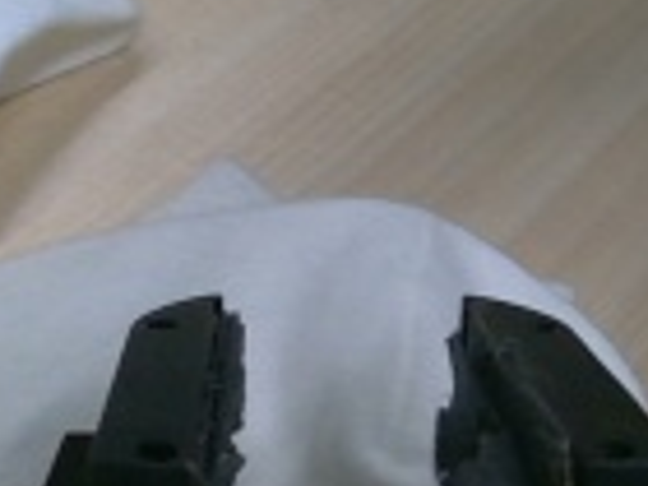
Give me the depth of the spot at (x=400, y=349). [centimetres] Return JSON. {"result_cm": 10.5}
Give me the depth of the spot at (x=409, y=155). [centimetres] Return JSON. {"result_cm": 17.6}
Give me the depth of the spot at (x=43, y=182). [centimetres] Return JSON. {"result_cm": 15.8}
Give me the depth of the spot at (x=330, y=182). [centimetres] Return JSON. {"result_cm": 16.9}
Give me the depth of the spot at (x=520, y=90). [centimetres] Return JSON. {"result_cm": 19.0}
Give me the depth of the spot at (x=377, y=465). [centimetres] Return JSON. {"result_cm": 9.8}
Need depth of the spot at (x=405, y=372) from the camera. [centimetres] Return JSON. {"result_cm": 10.4}
